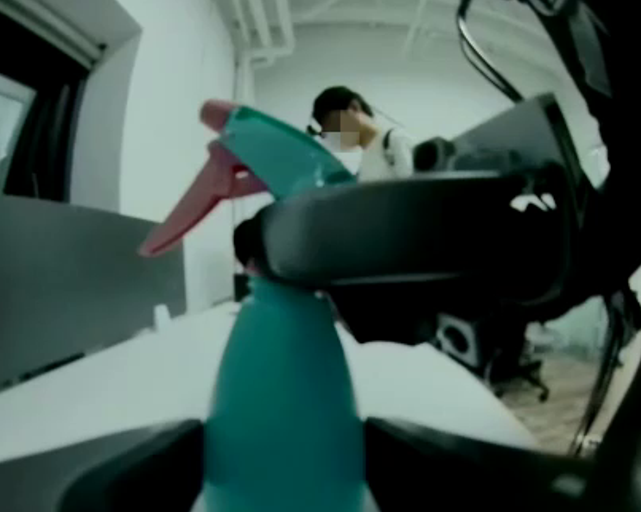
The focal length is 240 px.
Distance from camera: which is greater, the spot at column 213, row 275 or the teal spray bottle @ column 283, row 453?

spot at column 213, row 275

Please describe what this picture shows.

A spray bottle with a teal body and a reddish-pink trigger stands close to the camera between dark gripper parts, with a white table, a person and black equipment behind it.

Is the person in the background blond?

No, the person in the background has dark hair.

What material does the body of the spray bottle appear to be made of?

It appears to be plastic.

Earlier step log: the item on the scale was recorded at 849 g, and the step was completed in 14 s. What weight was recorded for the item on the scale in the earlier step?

849 g

